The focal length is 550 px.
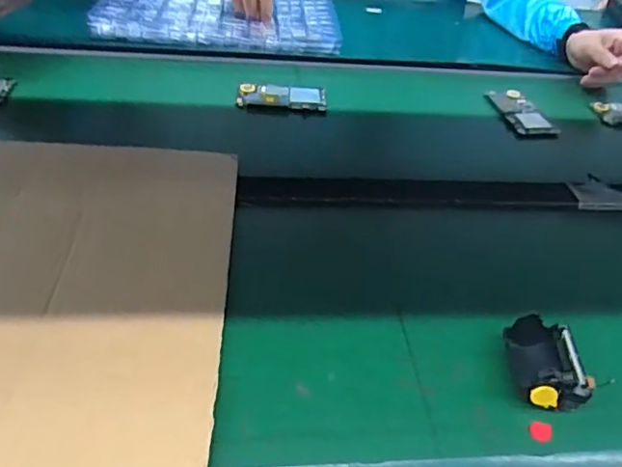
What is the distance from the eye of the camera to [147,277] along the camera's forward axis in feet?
1.653

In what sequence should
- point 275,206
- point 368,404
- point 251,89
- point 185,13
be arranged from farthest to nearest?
point 185,13
point 251,89
point 275,206
point 368,404

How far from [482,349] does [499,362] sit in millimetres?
17

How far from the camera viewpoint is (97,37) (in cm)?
82.3

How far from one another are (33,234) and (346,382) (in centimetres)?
33.5

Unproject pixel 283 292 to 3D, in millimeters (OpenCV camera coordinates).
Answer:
(-26, 55, 517)

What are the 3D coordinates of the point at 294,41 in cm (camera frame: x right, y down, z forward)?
(-2.6, -30.3, 87.2)

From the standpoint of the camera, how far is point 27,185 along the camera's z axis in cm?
58.8

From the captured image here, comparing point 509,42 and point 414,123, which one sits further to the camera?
point 509,42

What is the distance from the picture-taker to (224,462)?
1.271 feet

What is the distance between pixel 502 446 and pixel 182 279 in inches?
11.89

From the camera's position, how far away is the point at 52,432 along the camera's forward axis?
15.17 inches

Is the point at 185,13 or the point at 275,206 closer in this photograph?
the point at 275,206

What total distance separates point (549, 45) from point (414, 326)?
0.724 meters

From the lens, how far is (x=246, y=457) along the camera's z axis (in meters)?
0.394

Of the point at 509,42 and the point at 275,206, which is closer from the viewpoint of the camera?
the point at 275,206

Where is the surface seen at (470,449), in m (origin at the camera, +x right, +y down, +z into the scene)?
(0.121, 0.164, 0.421)

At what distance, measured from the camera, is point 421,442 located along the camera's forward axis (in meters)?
0.423

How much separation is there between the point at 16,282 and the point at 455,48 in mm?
910

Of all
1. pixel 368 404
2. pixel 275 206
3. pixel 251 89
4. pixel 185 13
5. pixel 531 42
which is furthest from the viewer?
pixel 531 42

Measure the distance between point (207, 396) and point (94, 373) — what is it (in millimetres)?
88

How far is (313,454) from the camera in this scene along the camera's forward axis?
0.409 metres

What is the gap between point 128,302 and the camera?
18.86 inches
